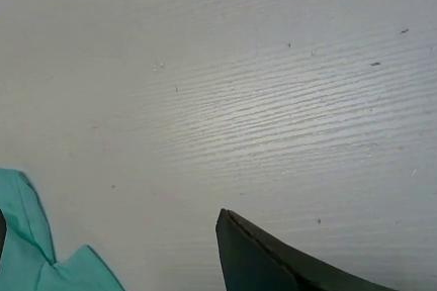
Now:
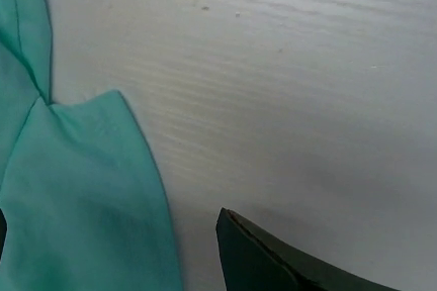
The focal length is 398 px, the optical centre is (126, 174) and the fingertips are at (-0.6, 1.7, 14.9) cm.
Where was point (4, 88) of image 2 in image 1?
[25, 262]
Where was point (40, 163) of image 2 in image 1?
out of view
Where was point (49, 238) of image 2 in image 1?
out of view
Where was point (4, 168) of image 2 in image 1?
out of view
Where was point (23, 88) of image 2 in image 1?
[35, 259]
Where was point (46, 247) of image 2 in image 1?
out of view
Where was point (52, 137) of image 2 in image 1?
[55, 282]
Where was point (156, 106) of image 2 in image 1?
[109, 246]
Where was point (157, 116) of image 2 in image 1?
[111, 251]
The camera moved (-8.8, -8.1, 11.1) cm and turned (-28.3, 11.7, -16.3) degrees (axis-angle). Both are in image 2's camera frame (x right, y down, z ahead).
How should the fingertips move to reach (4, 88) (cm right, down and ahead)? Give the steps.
In image 1: (25, 262)
Lens distortion: small
Corrected for the turn = (25, 262) rotated by (28.3, -11.7, 16.3) degrees = (-67, 13)
Shift in y = 13 - 88 = -75 px
Pixels from centre = 13 - 174 = -161 px
Depth = (focal length * move down - pixels from centre * move ahead) / shift = (398 * (-8.1) - (-161) * 11.1) / (-75) = (-3223.8 - (-1787.1)) / (-75) = -1436.7 / (-75) = 19.2 cm
Right of the camera = (x - centre x) * depth / focal length = (4 - 126) * 19.2 / 398 = -5.9 cm
Down from the camera = (y - centre y) * depth / focal length = (88 - 174) * 19.2 / 398 = -4.1 cm
From the fingertips = (right, down, depth) - fingertips = (-5.9, -4.1, 19.2) - (-0.6, 1.7, 14.9) = (-5.3, -5.8, 4.3) cm
Between the fingers? no
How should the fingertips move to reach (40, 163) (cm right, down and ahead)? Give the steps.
In image 1: out of view, so can't triangulate
Estimated depth ≈ 20.8 cm
Right of the camera = (x - centre x) * depth / focal length = (40 - 126) * 20.8 / 398 = -4.5 cm
Down from the camera = (y - centre y) * depth / focal length = (163 - 174) * 20.8 / 398 = -0.6 cm
From the fingertips = (right, down, depth) - fingertips = (-4.5, -0.6, 20.8) - (-0.6, 1.7, 14.9) = (-3.9, -2.3, 5.9) cm
Between the fingers? no
